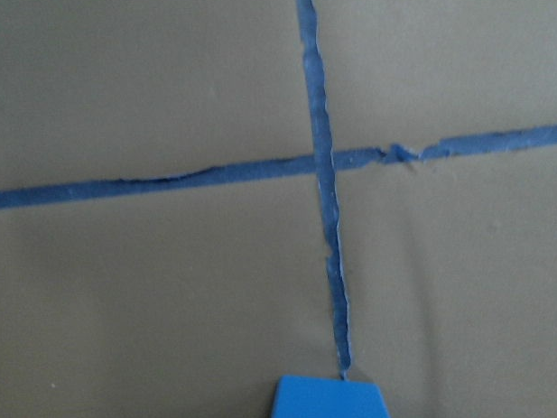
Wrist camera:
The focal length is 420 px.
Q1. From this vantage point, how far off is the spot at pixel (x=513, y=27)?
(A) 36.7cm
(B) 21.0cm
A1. (B)

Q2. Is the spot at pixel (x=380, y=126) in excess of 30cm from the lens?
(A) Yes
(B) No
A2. (B)

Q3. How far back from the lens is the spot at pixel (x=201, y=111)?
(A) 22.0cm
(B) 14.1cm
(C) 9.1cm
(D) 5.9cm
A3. (A)

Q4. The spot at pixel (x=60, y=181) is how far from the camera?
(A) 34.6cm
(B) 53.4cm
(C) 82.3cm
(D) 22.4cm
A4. (D)

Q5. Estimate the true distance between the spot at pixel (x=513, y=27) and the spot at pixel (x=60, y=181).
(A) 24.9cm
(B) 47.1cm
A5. (A)

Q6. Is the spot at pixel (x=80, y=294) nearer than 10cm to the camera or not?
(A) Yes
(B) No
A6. (B)

